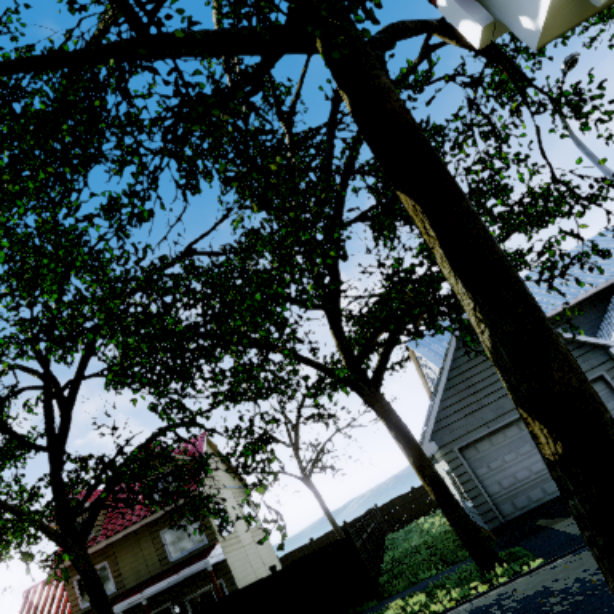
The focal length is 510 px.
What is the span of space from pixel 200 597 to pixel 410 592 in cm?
1098

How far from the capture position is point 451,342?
18.3 meters

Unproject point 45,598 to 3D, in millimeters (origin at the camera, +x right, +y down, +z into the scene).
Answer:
(-14149, 15759, 25368)

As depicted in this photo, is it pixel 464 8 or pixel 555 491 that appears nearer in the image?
pixel 464 8

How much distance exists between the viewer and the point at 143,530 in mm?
23083

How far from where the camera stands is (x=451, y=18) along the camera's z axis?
1.23 meters

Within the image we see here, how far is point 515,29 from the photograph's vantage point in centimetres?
112

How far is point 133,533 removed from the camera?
75.8 feet

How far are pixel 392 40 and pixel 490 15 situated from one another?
794 centimetres

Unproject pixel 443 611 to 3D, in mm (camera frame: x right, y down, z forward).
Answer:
(3015, 7018, 12224)

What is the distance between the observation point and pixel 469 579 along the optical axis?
13.4m

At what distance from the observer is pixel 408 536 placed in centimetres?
2624

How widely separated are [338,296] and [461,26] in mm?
15986

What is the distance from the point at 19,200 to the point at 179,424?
1509 cm

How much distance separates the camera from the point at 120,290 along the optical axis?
32.7 feet

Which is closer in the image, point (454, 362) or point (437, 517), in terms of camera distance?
point (454, 362)

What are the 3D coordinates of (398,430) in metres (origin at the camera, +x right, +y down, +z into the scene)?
(2.49, 3.58, 15.20)

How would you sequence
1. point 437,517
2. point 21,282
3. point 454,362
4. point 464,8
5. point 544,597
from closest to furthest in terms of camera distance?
point 464,8
point 544,597
point 21,282
point 454,362
point 437,517

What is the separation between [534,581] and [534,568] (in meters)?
0.95

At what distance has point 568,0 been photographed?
103cm

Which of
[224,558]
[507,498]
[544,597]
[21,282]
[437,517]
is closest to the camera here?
[544,597]

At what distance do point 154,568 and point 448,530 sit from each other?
13126 mm

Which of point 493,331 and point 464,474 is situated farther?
point 464,474
